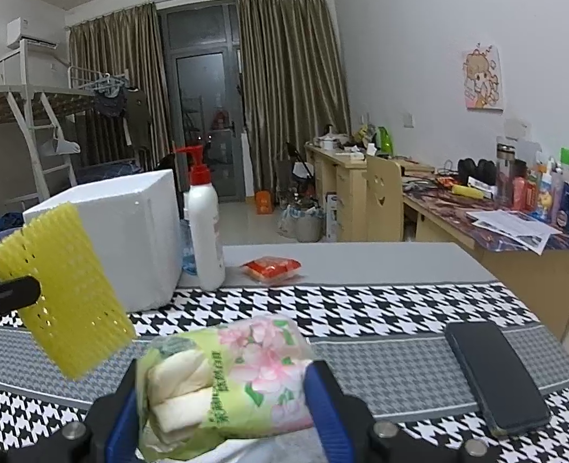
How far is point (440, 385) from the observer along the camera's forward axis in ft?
0.864

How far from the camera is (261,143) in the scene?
12.237 feet

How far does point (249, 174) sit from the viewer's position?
3.976 metres

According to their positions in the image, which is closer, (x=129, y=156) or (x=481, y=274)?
(x=481, y=274)

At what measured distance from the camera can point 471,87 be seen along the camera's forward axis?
131.6cm

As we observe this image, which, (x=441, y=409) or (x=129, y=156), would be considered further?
(x=129, y=156)

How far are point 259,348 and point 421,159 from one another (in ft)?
7.170

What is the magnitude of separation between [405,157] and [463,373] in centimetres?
223.6

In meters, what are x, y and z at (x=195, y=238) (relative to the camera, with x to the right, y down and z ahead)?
(-0.117, 0.008, 0.422)

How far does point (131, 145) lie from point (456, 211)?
3.357 meters

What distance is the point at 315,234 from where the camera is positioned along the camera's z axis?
2.697 metres

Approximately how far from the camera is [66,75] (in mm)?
3205

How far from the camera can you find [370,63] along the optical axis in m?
2.688

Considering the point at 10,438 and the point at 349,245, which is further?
the point at 349,245

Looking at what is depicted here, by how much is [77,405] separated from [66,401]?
15mm

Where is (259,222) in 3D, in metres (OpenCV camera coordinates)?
(-0.247, -0.086, 3.284)

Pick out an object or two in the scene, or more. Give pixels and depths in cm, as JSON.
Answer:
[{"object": "small red packet", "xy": [270, 267], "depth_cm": 46.0}, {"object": "dark phone", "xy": [496, 383], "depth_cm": 24.0}, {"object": "green flowered tissue pack", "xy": [229, 387], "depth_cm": 9.9}, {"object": "houndstooth cloth", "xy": [362, 302], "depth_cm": 41.0}]

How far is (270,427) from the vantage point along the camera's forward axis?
0.096 m
